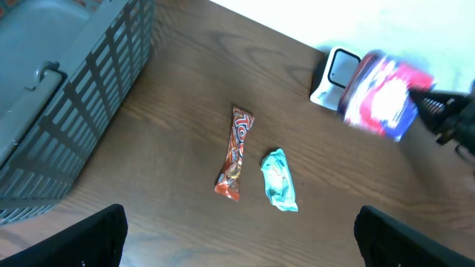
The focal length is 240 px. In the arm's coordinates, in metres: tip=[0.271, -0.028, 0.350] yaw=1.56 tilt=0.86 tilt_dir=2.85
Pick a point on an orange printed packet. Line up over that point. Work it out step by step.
Orange printed packet: pixel (226, 188)
Spot straight below the gripper: (173, 221)
Error right in the picture ≈ 0.090 m
Error up in the picture ≈ 0.060 m
Picture right, in the arm's axes = (cos(yaw), sin(yaw)) = (cos(1.56), sin(1.56)) = (0.011, 1.000)
Picture up, in the arm's axes = (-sin(yaw), cos(yaw)) = (-1.000, 0.011)
Move = error right * picture right + error up * picture up = 0.090 * (0.011, 1.000) + 0.060 * (-1.000, 0.011) = (-0.059, 0.091) m
Target = tip + move = (0.271, -0.028) + (-0.059, 0.091) = (0.212, 0.063) m
Length of the move = sqrt((-0.059)^2 + 0.091^2) = 0.108 m
Lined up before moving (within 0.02 m)? 0.108 >= 0.02, so no
